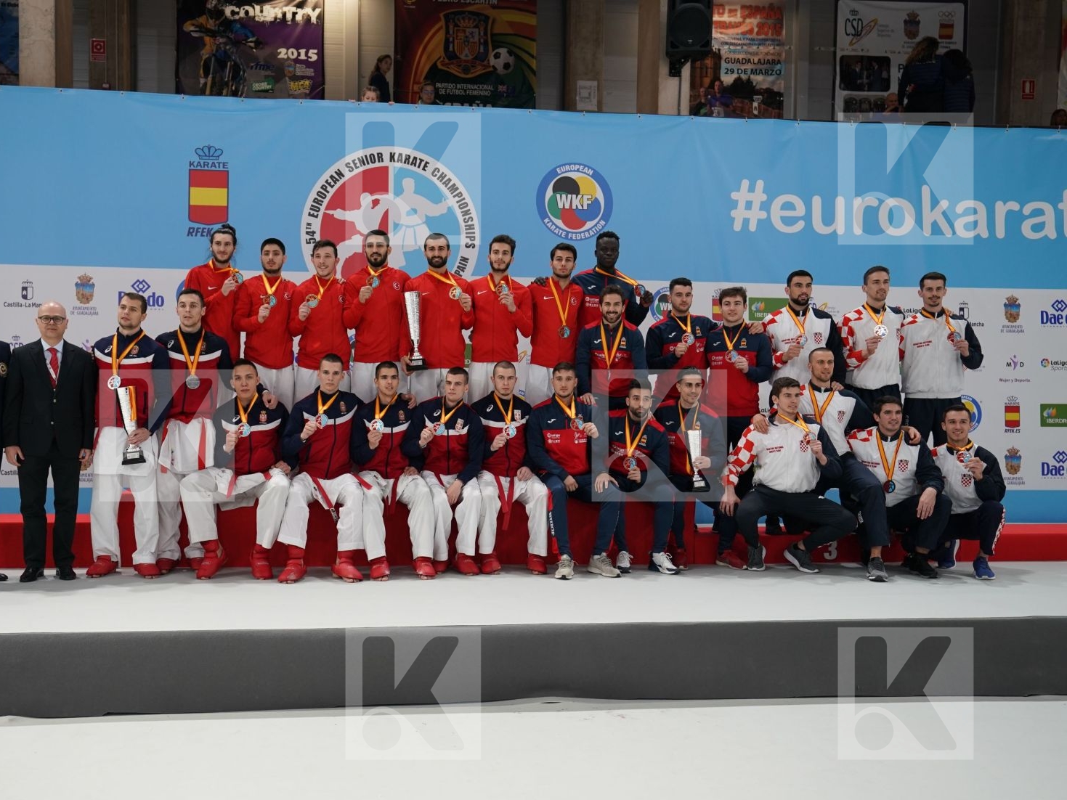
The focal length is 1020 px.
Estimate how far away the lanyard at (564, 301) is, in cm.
720.0
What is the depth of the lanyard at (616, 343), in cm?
725.0
